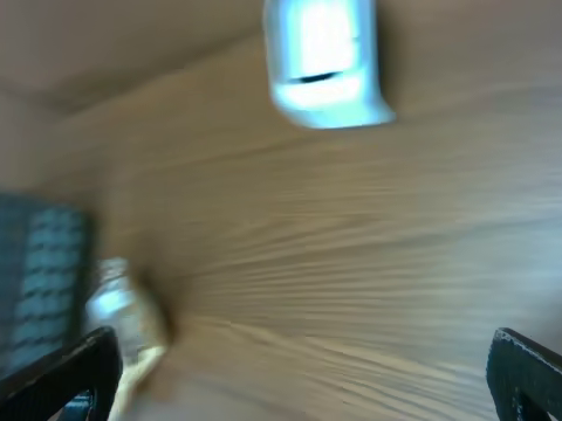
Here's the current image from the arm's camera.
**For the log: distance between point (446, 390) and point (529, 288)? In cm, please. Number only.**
10.2

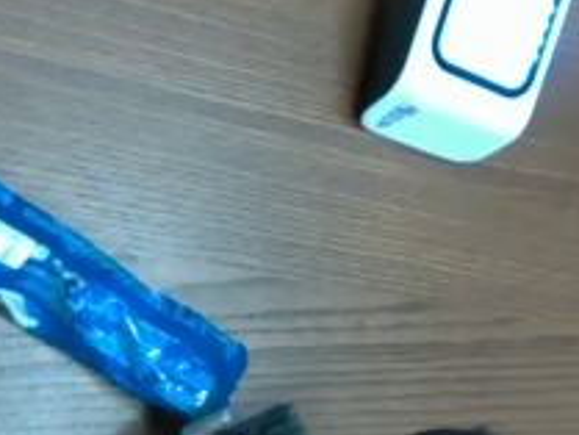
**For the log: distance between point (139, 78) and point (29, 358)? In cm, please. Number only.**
15.9

